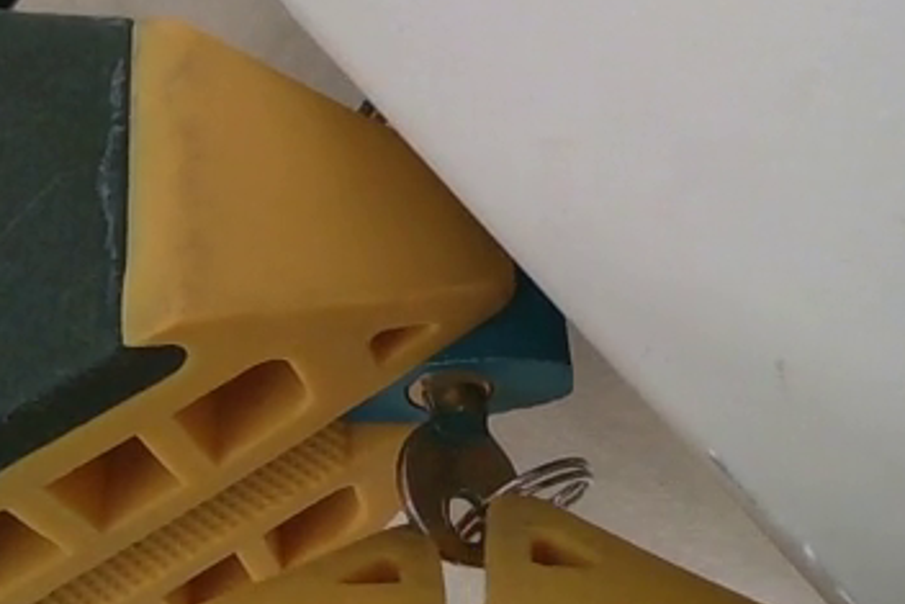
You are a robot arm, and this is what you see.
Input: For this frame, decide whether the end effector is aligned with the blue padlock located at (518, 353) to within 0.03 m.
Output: Yes
